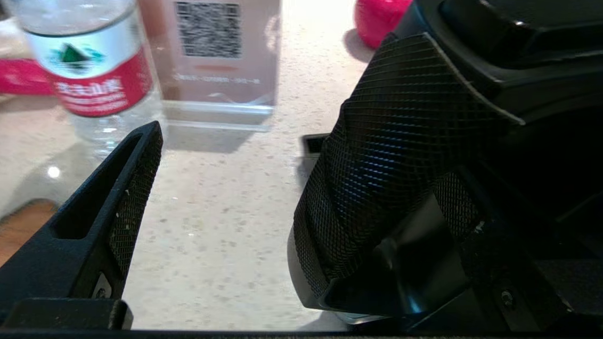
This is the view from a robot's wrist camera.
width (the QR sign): 46 millimetres
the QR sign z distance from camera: 250 millimetres
